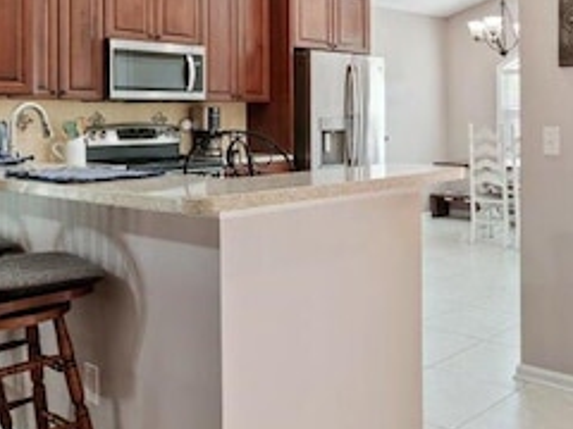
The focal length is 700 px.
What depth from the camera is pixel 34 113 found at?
15.8 ft

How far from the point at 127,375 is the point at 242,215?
0.67 meters

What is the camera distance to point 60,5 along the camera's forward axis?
16.3ft

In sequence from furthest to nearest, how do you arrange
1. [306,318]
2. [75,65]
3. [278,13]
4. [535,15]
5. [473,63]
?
[473,63], [278,13], [75,65], [535,15], [306,318]

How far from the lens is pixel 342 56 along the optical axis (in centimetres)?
604

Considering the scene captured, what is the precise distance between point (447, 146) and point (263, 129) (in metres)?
3.18

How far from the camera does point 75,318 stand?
248 centimetres

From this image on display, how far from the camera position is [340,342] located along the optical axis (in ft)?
7.22

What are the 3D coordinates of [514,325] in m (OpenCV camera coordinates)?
(1.32, 0.64, 3.97)

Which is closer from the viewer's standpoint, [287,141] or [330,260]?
[330,260]

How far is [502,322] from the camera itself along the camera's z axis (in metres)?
4.04

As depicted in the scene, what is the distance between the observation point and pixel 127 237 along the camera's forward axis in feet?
7.24

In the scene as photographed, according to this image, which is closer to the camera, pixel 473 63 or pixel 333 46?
pixel 333 46

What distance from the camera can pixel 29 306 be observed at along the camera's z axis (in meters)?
2.10

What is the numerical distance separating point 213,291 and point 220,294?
3 cm

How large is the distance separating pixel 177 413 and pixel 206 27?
4.12 meters

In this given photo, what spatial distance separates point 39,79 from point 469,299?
10.3ft

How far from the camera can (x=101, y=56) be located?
518 centimetres

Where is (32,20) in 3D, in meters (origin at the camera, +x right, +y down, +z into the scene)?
(-1.26, -1.02, 3.87)

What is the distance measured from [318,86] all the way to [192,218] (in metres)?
4.13

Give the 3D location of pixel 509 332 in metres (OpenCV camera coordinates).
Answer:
(1.25, 0.66, 3.85)

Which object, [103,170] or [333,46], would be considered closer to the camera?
[103,170]

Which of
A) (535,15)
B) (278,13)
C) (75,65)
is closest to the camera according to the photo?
(535,15)
